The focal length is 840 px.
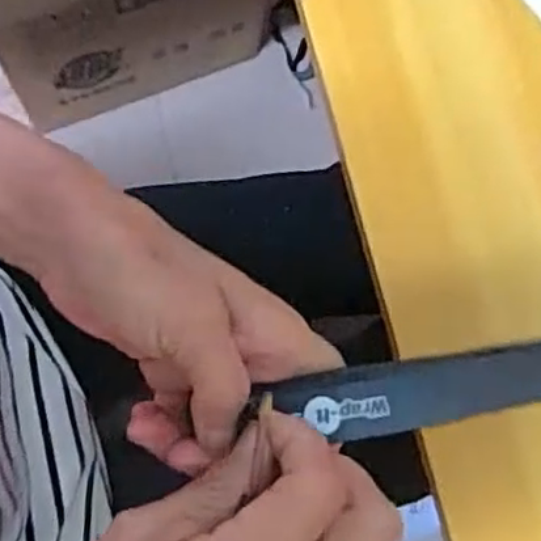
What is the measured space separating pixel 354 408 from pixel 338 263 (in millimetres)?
247

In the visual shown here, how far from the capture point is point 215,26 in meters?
0.892

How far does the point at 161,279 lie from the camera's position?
269 millimetres

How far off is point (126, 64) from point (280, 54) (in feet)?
0.701

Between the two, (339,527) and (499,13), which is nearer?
(339,527)

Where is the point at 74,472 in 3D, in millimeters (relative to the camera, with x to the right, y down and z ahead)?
(-99, 101, 422)

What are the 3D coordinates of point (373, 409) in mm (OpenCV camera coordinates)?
(36, 49, 301)

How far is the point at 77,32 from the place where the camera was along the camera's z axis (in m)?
0.768

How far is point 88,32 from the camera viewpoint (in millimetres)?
779

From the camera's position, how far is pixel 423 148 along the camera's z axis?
0.449 metres

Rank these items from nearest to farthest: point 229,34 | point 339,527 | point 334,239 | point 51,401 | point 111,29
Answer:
1. point 339,527
2. point 51,401
3. point 334,239
4. point 111,29
5. point 229,34

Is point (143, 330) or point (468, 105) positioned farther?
point (468, 105)

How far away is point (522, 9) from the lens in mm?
461

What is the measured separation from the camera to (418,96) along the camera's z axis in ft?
1.487

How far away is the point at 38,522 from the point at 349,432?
173mm

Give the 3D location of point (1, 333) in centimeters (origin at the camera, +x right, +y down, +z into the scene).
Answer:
(-13.2, 3.1, 40.8)

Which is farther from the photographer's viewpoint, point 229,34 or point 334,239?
point 229,34

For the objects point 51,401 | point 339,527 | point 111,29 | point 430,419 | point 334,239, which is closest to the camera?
point 339,527

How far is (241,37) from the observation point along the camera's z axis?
0.937m

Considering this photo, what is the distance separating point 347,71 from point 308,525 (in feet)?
0.893

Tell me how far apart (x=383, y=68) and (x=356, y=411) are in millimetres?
223

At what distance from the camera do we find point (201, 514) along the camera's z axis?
267 mm

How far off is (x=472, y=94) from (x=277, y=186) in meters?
0.145
